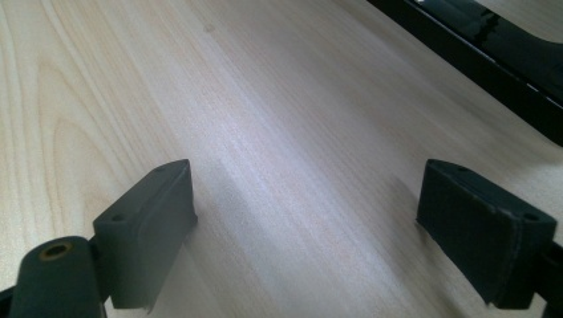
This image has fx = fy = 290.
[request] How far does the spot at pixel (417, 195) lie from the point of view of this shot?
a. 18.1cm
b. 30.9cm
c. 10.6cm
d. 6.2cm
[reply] c
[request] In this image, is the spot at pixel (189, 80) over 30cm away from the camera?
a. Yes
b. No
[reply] b
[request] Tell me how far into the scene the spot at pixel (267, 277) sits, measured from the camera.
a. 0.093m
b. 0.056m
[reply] a
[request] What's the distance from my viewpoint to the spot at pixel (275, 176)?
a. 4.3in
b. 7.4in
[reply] a
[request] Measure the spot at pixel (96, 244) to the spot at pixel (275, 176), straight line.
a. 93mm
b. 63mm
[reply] b
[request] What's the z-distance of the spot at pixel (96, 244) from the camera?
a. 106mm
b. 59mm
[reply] b
